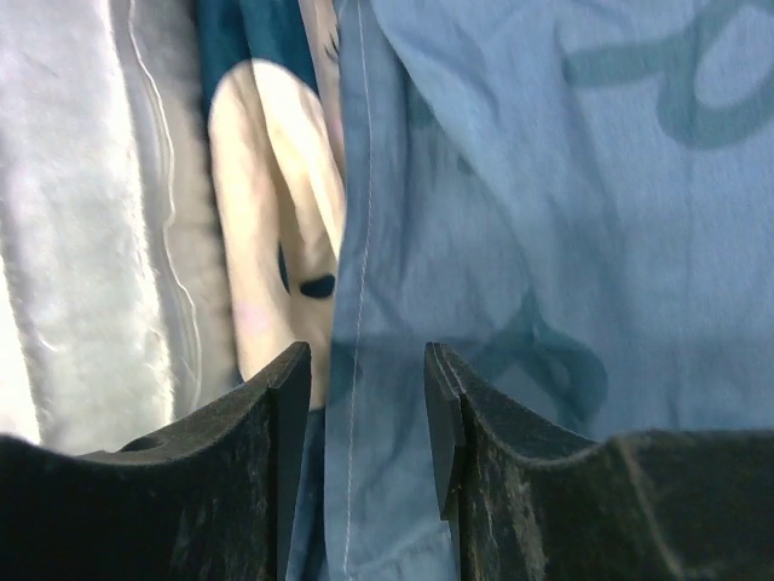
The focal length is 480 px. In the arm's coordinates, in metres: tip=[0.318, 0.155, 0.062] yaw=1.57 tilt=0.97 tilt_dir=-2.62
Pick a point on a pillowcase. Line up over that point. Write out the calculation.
Pillowcase: pixel (351, 303)
Where the gripper would land: (370, 350)
Offset right in the image: about -0.005 m
Offset up in the image: about 0.015 m
Image right, in the arm's axes = (cos(yaw), sin(yaw)) = (cos(1.57), sin(1.57)) = (0.001, 1.000)
Image up, in the arm's axes = (-sin(yaw), cos(yaw)) = (-1.000, 0.001)
Move = offset right * image right + offset up * image up = -0.005 * (0.001, 1.000) + 0.015 * (-1.000, 0.001) = (-0.015, -0.005) m
New position = tip + move = (0.318, 0.155) + (-0.015, -0.005) = (0.303, 0.150) m
Length of the move = sqrt((-0.015)^2 + (-0.005)^2) = 0.016 m
Lined up already (within 0.02 m)? 0.016 < 0.02, so yes
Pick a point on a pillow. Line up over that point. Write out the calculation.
Pillow: pixel (73, 218)
Where the gripper would land: (370, 350)
Offset right in the image: about -0.049 m
Offset up in the image: about 0.040 m
Image right, in the arm's axes = (cos(yaw), sin(yaw)) = (cos(1.57), sin(1.57)) = (0.001, 1.000)
Image up, in the arm's axes = (-sin(yaw), cos(yaw)) = (-1.000, 0.001)
Move = offset right * image right + offset up * image up = -0.049 * (0.001, 1.000) + 0.040 * (-1.000, 0.001) = (-0.040, -0.049) m
New position = tip + move = (0.318, 0.155) + (-0.040, -0.049) = (0.278, 0.106) m
Length of the move = sqrt((-0.040)^2 + (-0.049)^2) = 0.063 m
Lined up already (within 0.02 m)? 0.063 >= 0.02, so no
